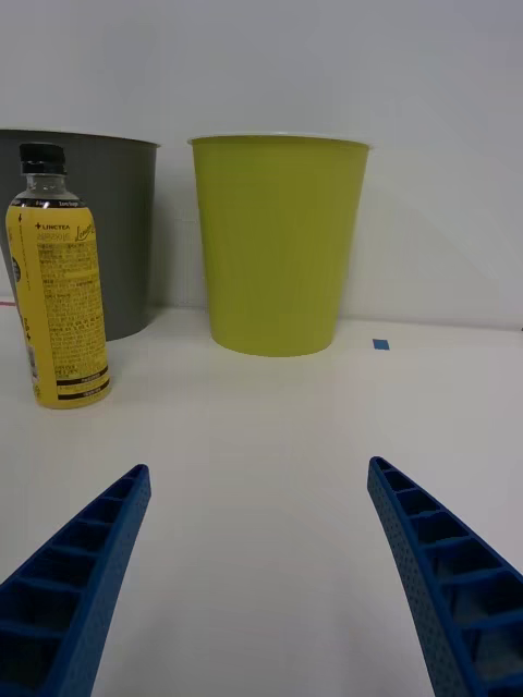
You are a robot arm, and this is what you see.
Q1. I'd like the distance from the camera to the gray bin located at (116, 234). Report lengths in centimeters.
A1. Around 47.7 centimeters

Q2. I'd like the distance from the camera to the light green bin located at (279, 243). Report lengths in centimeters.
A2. Around 43.5 centimeters

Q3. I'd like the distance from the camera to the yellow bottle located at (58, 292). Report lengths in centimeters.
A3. Around 32.3 centimeters

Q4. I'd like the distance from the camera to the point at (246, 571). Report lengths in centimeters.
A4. Around 21.6 centimeters

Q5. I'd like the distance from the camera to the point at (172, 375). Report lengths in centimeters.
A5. Around 43.4 centimeters

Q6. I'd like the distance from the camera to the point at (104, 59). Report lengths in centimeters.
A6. Around 54.6 centimeters

